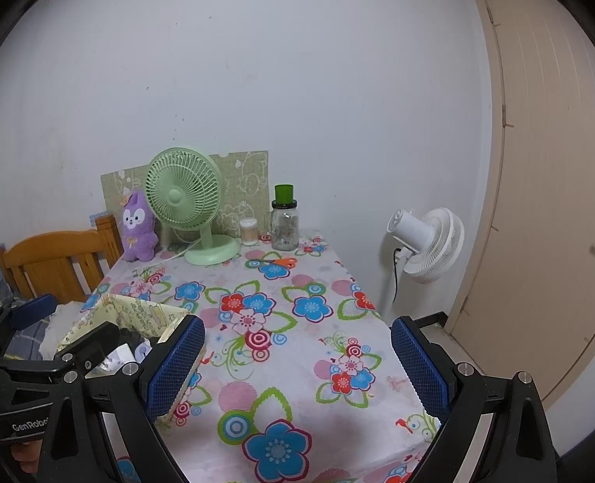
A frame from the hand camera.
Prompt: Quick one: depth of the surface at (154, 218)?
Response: 66.3 cm

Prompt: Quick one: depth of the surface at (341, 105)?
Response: 69.2 cm

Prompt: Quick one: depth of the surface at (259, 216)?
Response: 80.0 cm

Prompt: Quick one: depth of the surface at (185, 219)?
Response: 54.4 cm

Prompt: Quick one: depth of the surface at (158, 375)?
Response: 6.1 cm

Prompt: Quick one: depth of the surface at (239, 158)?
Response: 70.8 cm

